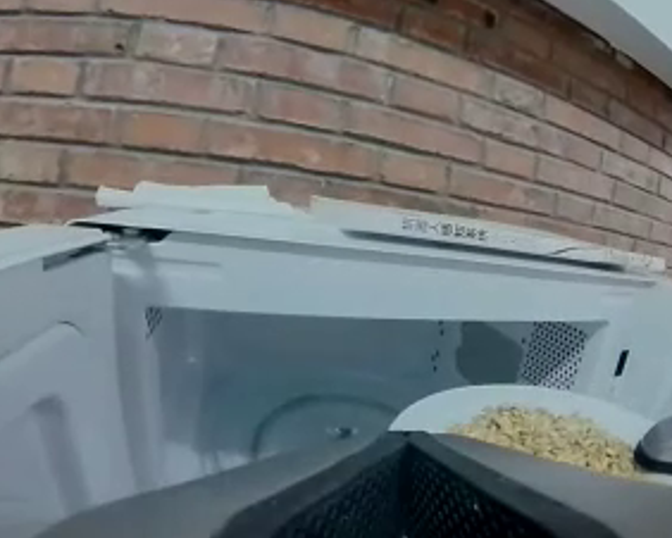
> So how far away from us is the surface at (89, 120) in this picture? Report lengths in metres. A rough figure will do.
0.43 m
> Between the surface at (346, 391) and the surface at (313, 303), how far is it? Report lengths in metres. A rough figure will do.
0.30 m
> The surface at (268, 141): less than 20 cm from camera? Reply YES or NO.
NO
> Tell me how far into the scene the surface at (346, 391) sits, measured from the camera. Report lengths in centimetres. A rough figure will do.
43 cm
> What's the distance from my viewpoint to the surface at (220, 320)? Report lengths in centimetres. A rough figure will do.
42 cm
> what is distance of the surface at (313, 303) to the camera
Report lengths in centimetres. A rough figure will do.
16 cm
